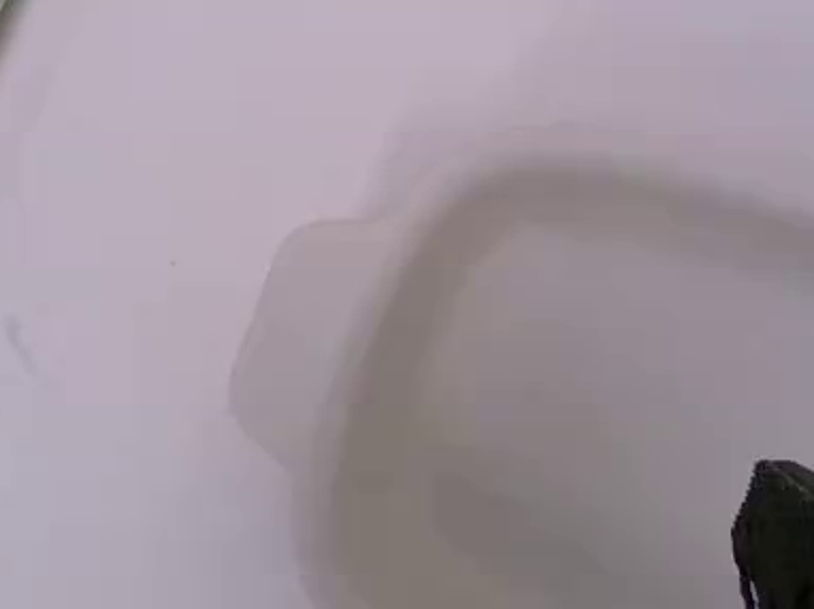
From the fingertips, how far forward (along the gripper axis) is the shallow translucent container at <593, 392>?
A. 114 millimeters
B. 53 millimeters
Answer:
A
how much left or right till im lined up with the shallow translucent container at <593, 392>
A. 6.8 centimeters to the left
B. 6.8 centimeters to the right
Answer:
B
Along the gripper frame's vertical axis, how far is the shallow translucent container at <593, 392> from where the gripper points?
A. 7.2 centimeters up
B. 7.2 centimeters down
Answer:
B
